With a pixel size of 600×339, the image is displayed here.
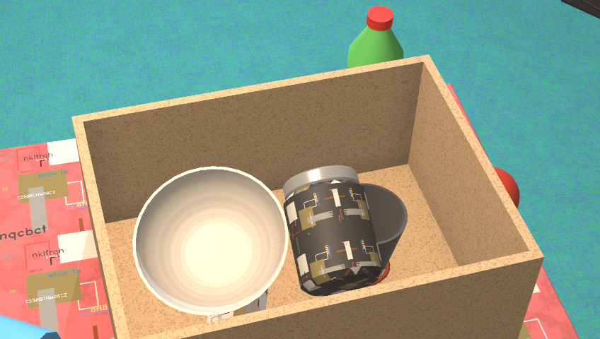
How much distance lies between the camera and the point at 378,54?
1.203m

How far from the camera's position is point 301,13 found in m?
2.636

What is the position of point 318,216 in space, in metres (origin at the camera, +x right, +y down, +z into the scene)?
(0.018, 0.044, 0.983)

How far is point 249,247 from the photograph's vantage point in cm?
106.9

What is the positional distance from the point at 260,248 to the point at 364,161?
0.246 meters

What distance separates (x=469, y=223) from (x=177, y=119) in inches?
13.11

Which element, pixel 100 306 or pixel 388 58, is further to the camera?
pixel 388 58

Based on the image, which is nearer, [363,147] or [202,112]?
[202,112]

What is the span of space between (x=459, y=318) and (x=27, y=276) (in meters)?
0.479

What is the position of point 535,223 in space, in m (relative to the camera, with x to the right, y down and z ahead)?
(0.494, 0.113, 2.182)

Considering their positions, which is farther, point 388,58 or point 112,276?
point 388,58

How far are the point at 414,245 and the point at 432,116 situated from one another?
5.96 inches

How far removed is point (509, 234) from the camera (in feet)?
3.360

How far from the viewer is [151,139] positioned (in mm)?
1131

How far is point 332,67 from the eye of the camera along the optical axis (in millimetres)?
2499

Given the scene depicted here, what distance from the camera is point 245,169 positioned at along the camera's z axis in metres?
1.210

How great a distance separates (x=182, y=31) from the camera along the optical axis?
2.574 meters
